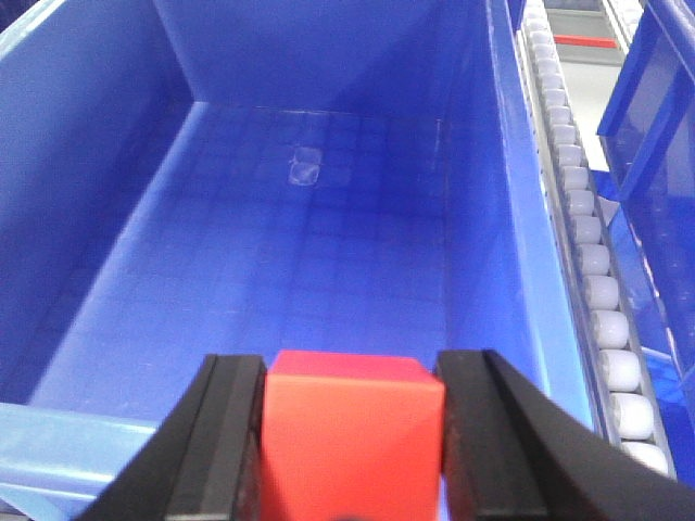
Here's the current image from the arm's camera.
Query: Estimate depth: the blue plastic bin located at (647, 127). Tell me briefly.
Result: 48.9 cm.
